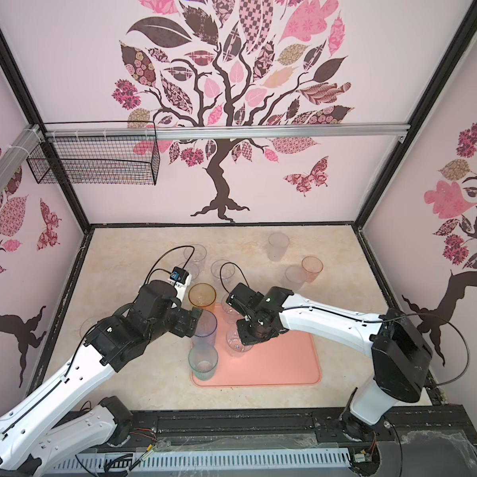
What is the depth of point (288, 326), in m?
0.589
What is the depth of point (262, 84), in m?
0.850
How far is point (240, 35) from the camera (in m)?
0.755
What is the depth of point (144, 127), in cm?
94.0
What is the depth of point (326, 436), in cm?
74.3
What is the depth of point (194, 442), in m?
0.744
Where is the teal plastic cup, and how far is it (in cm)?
(202, 359), 85.7 cm
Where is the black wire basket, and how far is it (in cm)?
(68, 153), 96.2 cm
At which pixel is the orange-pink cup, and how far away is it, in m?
(309, 264), 1.015 m
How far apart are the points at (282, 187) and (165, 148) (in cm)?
48.0
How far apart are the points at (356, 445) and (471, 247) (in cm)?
59.6
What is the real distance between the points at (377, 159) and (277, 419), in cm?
96.4
